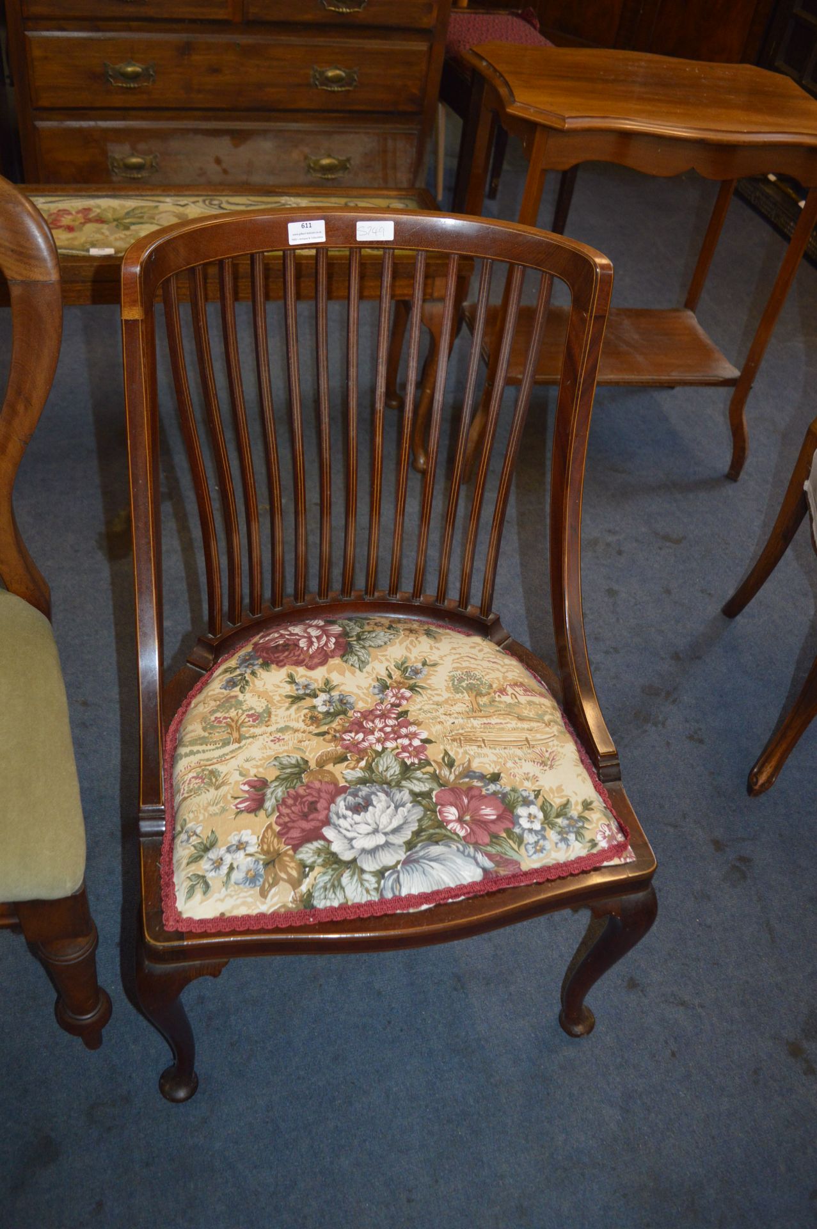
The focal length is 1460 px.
Which object lies further away from the lens, the drawer front at pixel (229, 73) or the seat cushion at pixel (369, 779)?
(a) the drawer front
(b) the seat cushion
a
From the camera, how far is the surface at (57, 463)?
(a) 1.36 metres
(b) 2.48 metres
b
Depth estimate for the surface at (514, 746), please.
(a) 0.39 metres
(b) 1.50 metres
(c) 0.76 metres
b
Tell me the distance from the camera to the surface at (671, 949).
(a) 3.19 metres
(b) 5.60 metres
(c) 1.82 metres
(d) 1.04 metres
c
